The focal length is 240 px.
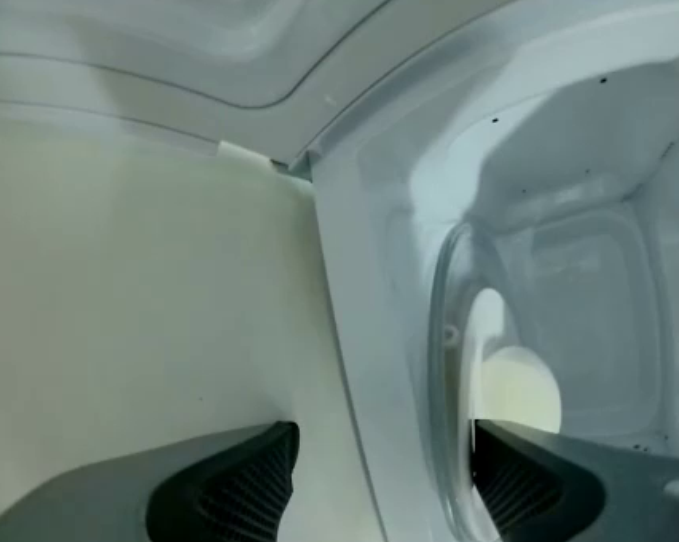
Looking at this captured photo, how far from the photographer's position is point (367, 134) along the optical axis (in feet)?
0.32

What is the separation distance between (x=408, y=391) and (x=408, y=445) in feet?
0.08

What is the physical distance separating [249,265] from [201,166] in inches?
2.06

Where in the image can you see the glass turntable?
[442, 380]

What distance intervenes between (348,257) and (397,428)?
2.96 inches

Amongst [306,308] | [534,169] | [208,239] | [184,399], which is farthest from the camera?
[534,169]

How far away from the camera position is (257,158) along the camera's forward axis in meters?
0.12

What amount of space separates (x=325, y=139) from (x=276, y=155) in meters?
0.03

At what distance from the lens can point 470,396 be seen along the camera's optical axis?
4.08 inches

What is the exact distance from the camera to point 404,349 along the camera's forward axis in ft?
0.29

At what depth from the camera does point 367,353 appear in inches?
3.75

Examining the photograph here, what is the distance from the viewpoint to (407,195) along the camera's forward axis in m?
0.12

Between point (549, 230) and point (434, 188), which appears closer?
point (434, 188)

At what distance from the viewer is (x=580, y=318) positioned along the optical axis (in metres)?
0.19

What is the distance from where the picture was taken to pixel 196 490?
0.04 metres

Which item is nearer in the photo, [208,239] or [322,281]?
[208,239]

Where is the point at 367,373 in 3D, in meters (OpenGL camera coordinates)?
(0.011, -0.043, -0.095)

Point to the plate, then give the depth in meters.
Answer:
(486, 325), 0.125 meters

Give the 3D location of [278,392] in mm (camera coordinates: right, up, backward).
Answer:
(-30, -55, -103)
